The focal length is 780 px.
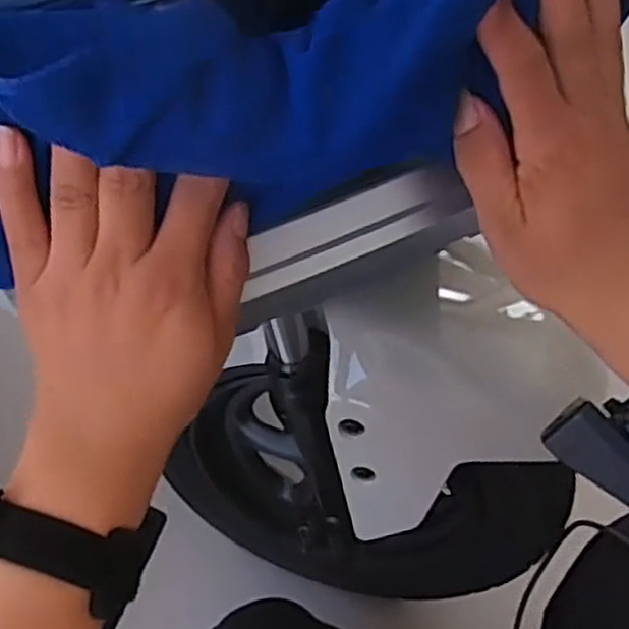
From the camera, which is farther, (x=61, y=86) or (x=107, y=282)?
(x=107, y=282)

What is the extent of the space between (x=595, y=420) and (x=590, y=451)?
0.046ft

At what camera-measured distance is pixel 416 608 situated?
81.9cm

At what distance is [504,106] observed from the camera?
33.6 centimetres

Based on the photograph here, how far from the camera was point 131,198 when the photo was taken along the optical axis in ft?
0.96

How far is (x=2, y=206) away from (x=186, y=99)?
9.1 centimetres

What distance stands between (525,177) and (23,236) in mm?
206

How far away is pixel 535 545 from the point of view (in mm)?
646

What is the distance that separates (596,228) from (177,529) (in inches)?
28.56

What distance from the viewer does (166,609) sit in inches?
37.16

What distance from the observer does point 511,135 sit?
342 mm

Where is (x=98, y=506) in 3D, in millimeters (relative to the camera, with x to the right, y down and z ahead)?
(-85, 75, 298)

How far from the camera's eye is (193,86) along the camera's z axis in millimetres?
256

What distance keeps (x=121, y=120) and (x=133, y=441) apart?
0.407ft

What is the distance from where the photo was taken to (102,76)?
24.1 centimetres

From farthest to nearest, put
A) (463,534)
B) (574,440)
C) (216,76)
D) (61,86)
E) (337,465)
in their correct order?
(463,534) > (337,465) > (574,440) > (216,76) > (61,86)

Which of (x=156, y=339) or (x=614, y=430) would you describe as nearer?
(x=156, y=339)

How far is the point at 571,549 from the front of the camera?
2.077ft

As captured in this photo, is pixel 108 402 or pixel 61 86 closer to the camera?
pixel 61 86

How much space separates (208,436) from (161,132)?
1.692 feet

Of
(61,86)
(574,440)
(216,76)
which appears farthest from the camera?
(574,440)

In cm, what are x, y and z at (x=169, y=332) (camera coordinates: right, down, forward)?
(-5.7, 0.7, 30.8)

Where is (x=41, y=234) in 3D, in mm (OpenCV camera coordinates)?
(-105, -30, 301)
